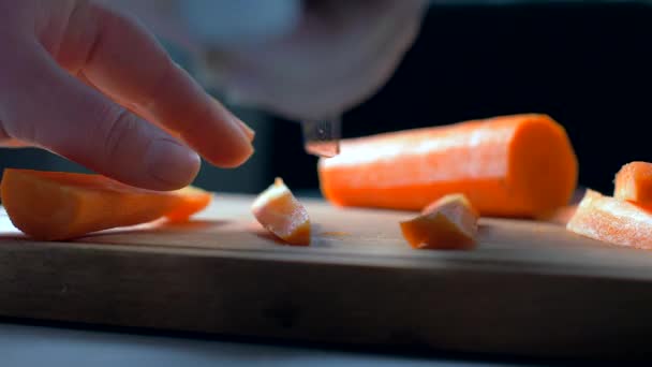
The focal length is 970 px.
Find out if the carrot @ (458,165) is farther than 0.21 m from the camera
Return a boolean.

true

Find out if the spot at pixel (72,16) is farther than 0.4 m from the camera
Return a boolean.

false

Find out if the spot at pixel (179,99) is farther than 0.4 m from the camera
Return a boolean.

false

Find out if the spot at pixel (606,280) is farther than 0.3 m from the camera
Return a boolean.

false

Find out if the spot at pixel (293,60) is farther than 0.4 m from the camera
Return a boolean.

false

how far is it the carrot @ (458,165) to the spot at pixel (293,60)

17.5 cm

